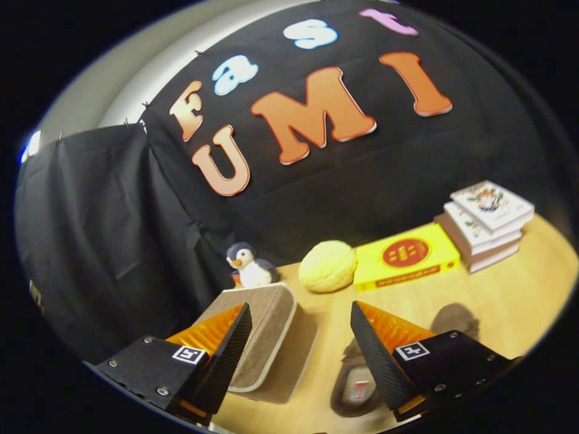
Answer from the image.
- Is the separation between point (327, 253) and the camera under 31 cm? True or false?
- false
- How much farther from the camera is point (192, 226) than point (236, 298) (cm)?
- 63.8 cm
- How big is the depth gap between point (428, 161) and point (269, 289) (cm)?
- 17.1 cm
